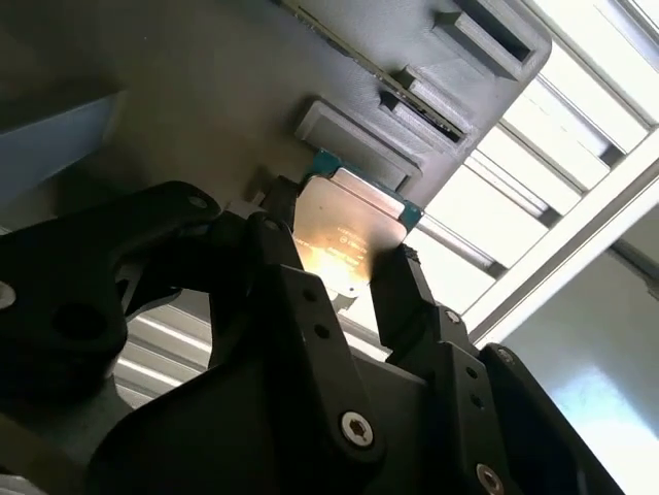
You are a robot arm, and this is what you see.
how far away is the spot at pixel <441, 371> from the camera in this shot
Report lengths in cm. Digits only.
9.3
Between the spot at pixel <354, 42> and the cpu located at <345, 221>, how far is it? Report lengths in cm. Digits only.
7.8
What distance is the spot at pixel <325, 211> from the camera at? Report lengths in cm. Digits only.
14.1
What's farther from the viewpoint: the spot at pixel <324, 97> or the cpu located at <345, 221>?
spot at pixel <324, 97>
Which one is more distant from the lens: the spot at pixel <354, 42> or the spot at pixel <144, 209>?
spot at pixel <354, 42>
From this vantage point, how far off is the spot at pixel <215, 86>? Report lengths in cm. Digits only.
17.2
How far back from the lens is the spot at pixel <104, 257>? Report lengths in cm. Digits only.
7.5
